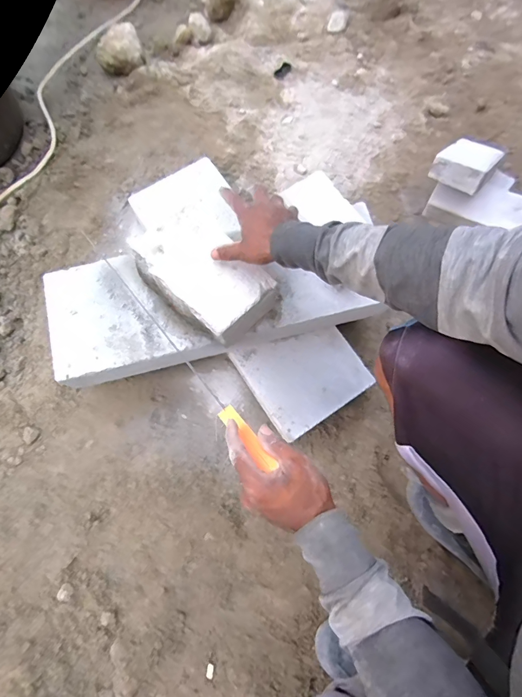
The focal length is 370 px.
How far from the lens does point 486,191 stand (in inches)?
30.73

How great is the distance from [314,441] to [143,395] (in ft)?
1.156

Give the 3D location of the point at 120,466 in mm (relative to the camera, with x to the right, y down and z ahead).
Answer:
(-270, 227, 704)

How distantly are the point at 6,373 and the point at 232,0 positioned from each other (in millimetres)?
1267

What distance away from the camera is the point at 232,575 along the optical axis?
648 mm

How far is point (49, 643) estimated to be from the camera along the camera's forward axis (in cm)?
63.4

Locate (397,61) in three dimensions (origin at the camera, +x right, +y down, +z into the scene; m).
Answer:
(0.383, -0.803, 1.027)

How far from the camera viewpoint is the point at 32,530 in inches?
26.71

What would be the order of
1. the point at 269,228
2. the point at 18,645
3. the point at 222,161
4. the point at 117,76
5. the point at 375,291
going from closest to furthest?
the point at 375,291
the point at 269,228
the point at 18,645
the point at 222,161
the point at 117,76

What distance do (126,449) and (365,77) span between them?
113.6cm

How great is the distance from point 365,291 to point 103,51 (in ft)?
3.715

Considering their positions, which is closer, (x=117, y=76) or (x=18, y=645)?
(x=18, y=645)

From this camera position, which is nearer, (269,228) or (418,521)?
(269,228)

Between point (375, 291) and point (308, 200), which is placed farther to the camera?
point (308, 200)

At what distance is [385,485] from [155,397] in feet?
1.568

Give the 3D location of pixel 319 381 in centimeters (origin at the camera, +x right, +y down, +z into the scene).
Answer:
(10.8, 6.1, 68.1)

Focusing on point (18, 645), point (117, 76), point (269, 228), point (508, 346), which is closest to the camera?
point (508, 346)

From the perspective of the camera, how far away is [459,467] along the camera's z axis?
0.386 meters

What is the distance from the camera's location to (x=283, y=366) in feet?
2.249

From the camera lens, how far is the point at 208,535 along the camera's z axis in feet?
2.189

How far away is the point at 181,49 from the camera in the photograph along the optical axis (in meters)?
1.122

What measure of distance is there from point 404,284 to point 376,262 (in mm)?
36

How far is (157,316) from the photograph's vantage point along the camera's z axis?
2.056 feet
